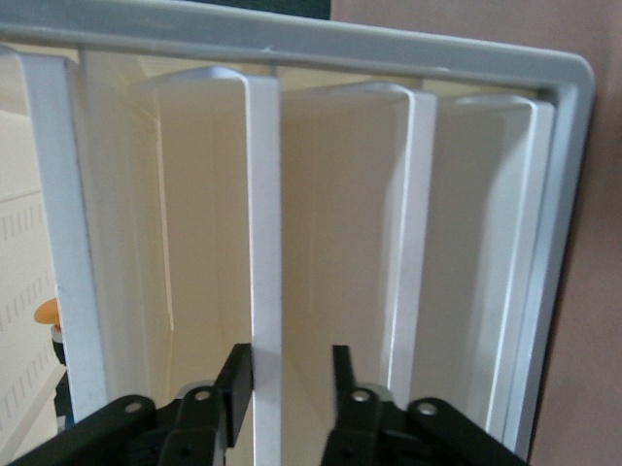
How far would I have to move to get from the surface at (584, 300) to the surface at (522, 327) in a straight line? Tell me briefly.
Approximately 3.2 centimeters.
Of the surface at (282, 100) and the surface at (177, 438), which has the smaller depth? Tell me briefly.
The surface at (177, 438) is closer.
I want to know how far the surface at (568, 281) is from the camera. Tell me briefly.
It's 19.3 centimeters away.
What's the z-distance of the surface at (522, 327) from the camera? Tell me briefly.
Somewhere near 20.0 centimeters.
